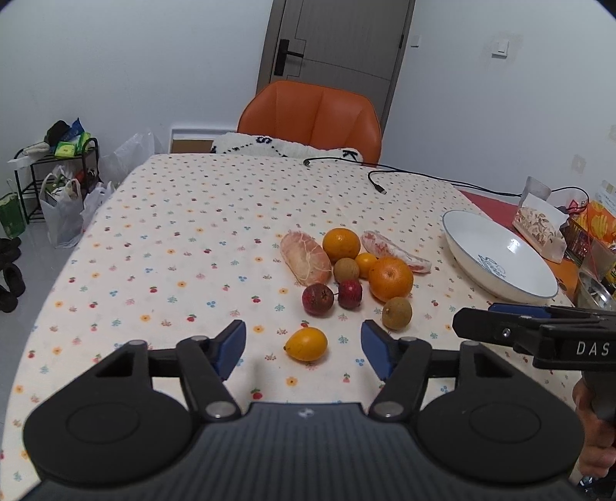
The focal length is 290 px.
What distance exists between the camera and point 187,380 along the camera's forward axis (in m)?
0.07

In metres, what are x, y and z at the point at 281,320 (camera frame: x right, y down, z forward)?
(-0.019, 0.049, 0.221)

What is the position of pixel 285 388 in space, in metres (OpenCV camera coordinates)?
(-0.014, 0.085, 0.174)

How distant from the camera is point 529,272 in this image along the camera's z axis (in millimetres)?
344

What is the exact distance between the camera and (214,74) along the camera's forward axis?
133.4 cm

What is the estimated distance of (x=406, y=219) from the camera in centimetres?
42.4

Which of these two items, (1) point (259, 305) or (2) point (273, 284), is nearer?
(1) point (259, 305)

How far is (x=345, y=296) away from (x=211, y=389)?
0.18 metres

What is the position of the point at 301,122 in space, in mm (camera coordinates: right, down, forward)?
(-16, -460, 901)

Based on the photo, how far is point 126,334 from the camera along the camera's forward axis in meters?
0.17

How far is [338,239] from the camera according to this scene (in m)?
0.28

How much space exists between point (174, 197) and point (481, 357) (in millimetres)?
376

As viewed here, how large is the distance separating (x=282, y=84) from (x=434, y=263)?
0.85 metres

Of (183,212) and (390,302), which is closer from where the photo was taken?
(390,302)

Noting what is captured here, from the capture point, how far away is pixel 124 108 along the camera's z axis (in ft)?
4.19

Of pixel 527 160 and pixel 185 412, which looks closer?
pixel 185 412

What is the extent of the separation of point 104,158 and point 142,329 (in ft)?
5.07

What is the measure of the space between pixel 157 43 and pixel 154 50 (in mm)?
43

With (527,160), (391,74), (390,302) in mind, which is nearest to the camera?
(390,302)

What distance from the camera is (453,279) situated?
0.31 meters

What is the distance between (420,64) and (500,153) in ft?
2.69

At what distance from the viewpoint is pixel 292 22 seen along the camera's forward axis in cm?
122.4

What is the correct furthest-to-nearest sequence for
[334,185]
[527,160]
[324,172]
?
1. [527,160]
2. [324,172]
3. [334,185]
